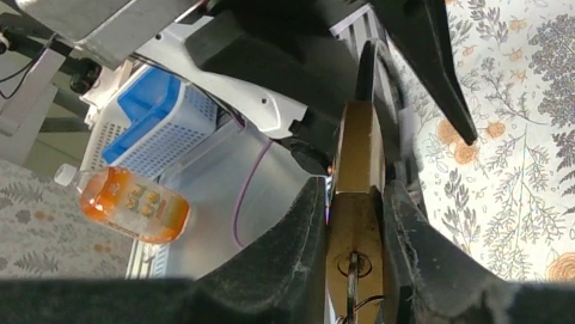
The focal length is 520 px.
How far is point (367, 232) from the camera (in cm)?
13.5
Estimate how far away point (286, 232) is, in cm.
9.9
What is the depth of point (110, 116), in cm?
112.9
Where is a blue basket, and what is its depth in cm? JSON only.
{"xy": [170, 111], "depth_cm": 87.5}
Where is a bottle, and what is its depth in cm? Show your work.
Pixel: (124, 202)
Endpoints: (56, 172), (184, 226)
Span in pixels = √((184 - 56)² + (226 - 172)²) = 139 px
Real span ≈ 20.3 cm
Distance = focal length · real span / span in pixels = 520 · 20.3 / 139 = 75.9 cm
